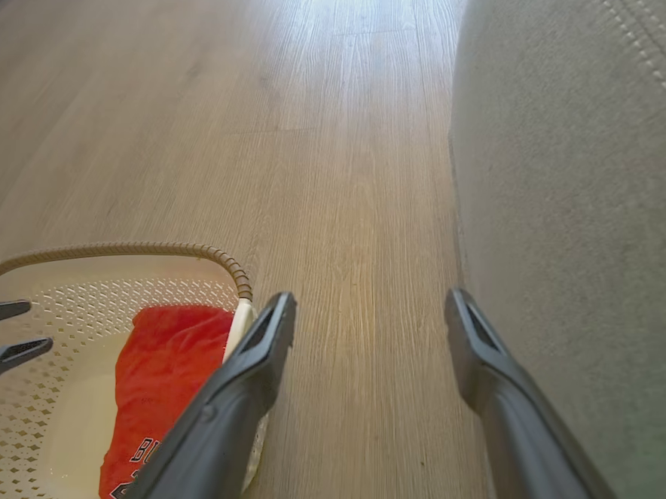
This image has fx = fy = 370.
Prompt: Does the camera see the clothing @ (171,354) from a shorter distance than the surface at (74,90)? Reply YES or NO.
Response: YES

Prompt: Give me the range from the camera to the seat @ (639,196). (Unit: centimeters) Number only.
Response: 10.5

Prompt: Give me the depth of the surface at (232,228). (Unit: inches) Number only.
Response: 21.7

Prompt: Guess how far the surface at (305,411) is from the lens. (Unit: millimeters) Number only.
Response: 396

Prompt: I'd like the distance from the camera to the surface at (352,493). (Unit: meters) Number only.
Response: 0.348

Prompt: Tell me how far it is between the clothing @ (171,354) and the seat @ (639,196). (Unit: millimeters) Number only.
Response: 405

